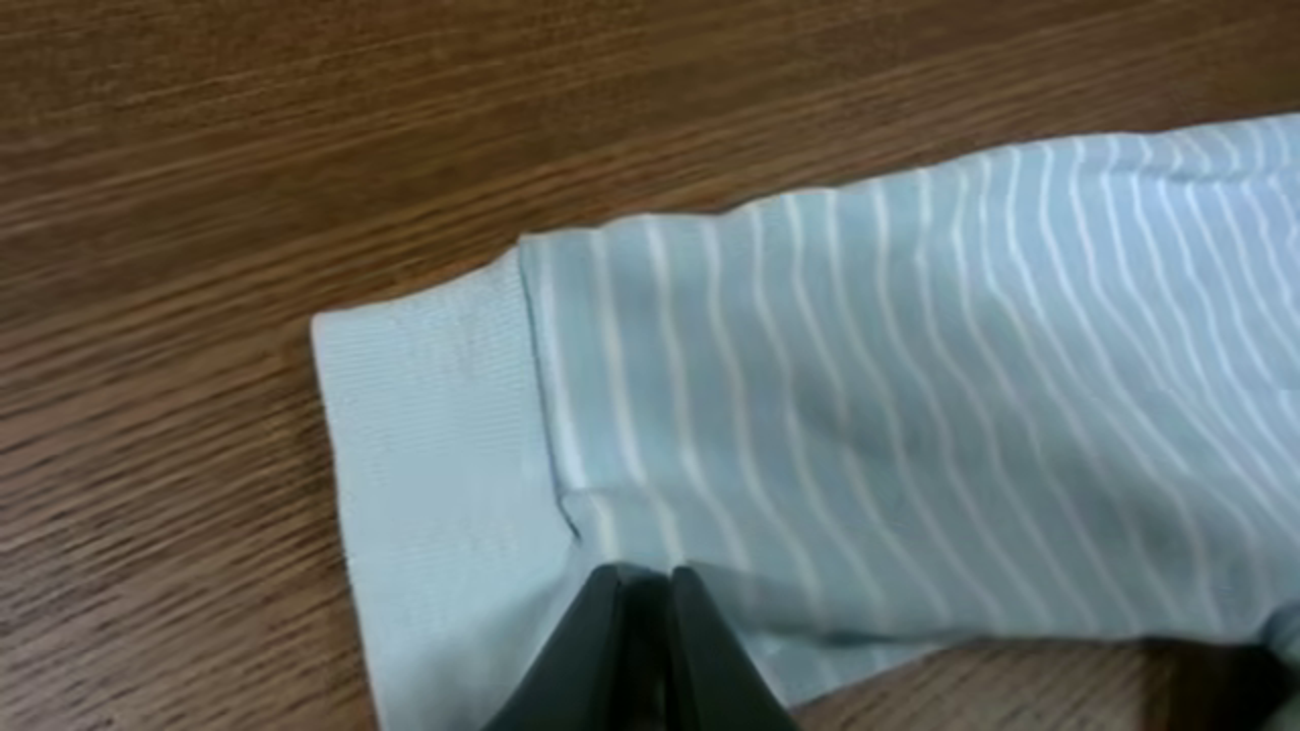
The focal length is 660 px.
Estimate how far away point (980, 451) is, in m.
0.127
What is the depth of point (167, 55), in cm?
11.0
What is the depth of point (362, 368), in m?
0.104
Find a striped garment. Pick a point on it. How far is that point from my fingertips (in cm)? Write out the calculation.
Where the fingertips would meet: pixel (644, 601), depth ≈ 9.5 cm
Striped garment: pixel (904, 394), depth ≈ 12.6 cm
Forward = object depth - fingertip depth = 12.6 - 9.5 = 3.1 cm
Right of the fingertips ≈ 4.9 cm
Down from the fingertips ≈ -2.9 cm
Straight-line distance = √(forward² + right² + down²) = √(3.1² + 4.9² + (-2.9)²) = 6.5 cm
